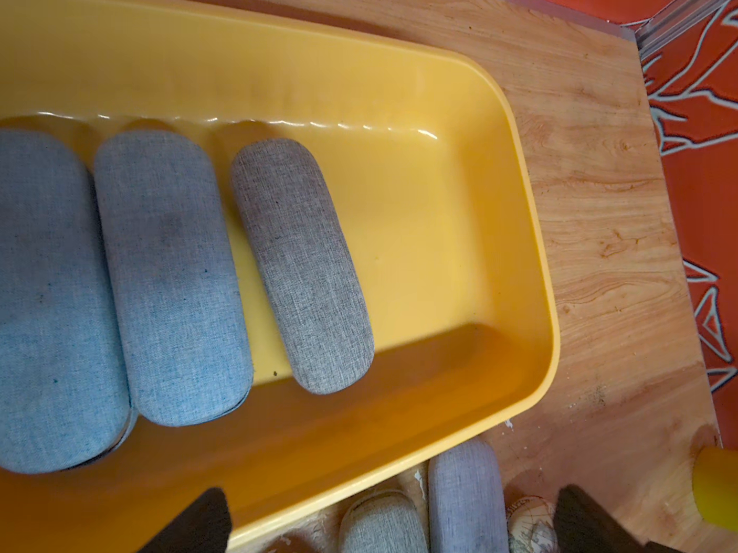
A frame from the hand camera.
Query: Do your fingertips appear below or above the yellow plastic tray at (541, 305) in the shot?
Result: below
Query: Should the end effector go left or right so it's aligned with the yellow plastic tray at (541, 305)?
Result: right
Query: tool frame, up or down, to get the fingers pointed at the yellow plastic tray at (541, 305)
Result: down
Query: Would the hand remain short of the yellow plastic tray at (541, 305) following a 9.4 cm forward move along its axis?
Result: yes
